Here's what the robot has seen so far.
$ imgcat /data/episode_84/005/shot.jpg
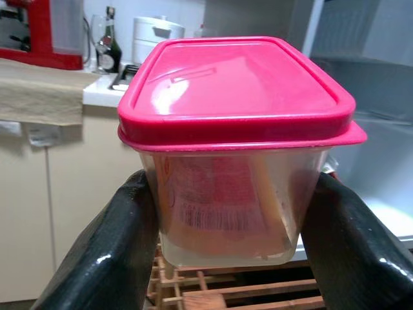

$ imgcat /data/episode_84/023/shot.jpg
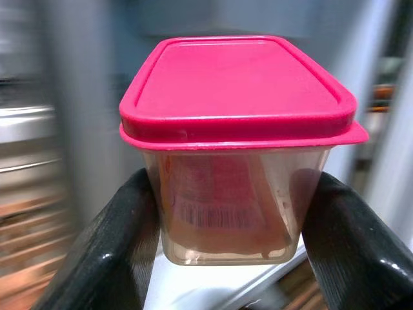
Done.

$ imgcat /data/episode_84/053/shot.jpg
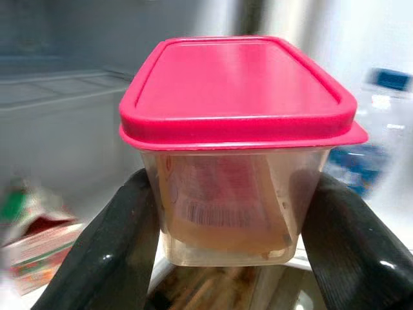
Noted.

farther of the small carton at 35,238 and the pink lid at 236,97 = the small carton
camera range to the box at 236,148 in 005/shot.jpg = 0.062 m
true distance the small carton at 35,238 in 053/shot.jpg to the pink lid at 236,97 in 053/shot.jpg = 0.270 m
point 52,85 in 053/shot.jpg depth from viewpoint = 0.342 m
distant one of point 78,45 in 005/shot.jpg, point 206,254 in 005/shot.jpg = point 78,45 in 005/shot.jpg
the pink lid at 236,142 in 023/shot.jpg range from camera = 0.063 m
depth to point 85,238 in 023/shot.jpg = 0.060 m
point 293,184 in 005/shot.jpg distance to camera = 0.075 m
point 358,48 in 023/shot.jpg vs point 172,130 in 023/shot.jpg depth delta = 0.294 m
